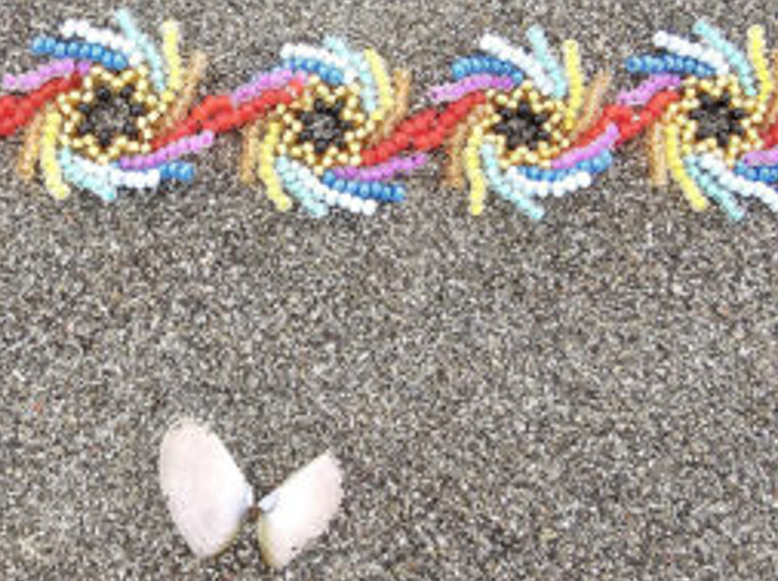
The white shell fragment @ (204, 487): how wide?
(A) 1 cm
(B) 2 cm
A
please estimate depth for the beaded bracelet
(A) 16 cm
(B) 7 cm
A
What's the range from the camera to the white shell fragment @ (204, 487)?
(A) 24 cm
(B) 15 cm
B
